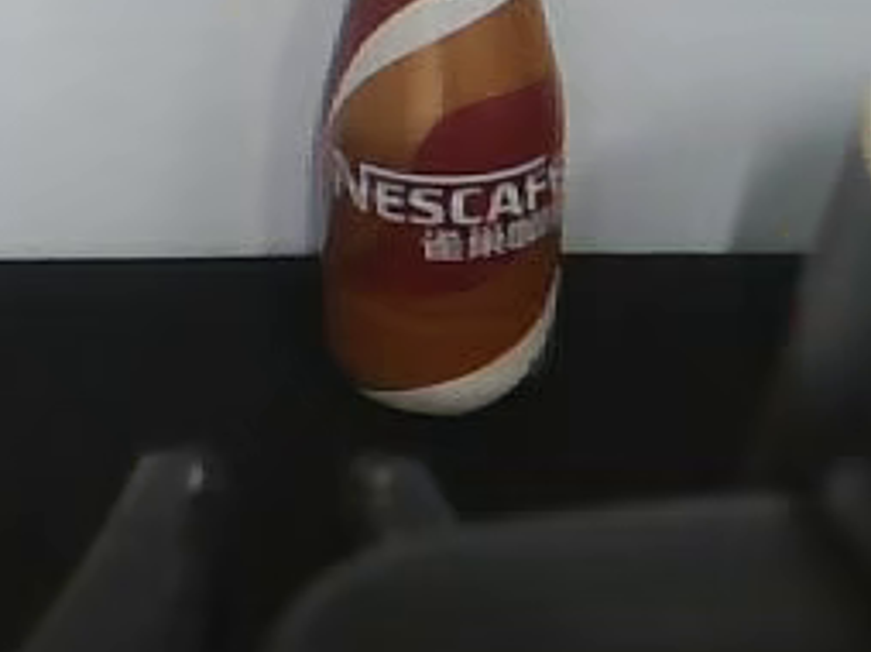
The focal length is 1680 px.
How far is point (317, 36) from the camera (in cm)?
44.3
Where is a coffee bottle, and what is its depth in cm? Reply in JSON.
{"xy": [444, 66], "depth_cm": 36.9}
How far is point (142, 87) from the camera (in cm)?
45.2
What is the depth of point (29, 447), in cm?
38.7
